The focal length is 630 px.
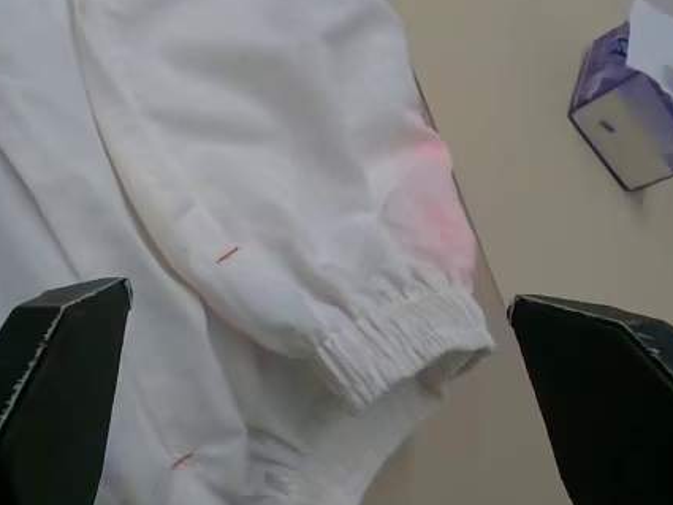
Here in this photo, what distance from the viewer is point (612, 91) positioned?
0.480 meters

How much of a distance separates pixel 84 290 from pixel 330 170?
16.9 centimetres

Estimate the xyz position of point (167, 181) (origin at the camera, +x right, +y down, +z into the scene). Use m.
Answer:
(-0.058, -0.025, 0.215)

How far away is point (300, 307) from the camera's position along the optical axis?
7.61 inches

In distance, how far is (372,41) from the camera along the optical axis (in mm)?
289

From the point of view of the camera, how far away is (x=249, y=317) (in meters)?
0.193

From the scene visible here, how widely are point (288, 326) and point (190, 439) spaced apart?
0.049m

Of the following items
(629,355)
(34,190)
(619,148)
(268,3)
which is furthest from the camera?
(619,148)

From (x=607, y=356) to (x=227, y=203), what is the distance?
0.528 ft

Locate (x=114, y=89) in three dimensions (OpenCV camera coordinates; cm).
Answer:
(-7.9, -5.8, 22.0)

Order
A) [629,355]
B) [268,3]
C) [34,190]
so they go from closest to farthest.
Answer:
[629,355]
[34,190]
[268,3]

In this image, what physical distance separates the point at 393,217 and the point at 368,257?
33mm

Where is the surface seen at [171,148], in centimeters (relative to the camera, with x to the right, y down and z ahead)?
(-5.9, -3.8, 22.5)

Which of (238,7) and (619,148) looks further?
(619,148)

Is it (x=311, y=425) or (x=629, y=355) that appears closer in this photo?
(x=629, y=355)

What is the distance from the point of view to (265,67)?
0.826ft

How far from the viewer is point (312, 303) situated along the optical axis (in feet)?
0.650

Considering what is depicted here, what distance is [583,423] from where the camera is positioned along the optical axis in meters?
0.083

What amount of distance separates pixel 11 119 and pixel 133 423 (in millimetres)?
104

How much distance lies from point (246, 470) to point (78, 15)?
175 millimetres

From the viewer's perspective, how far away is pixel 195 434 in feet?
0.641

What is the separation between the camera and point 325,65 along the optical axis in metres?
0.262

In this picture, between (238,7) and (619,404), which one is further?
(238,7)
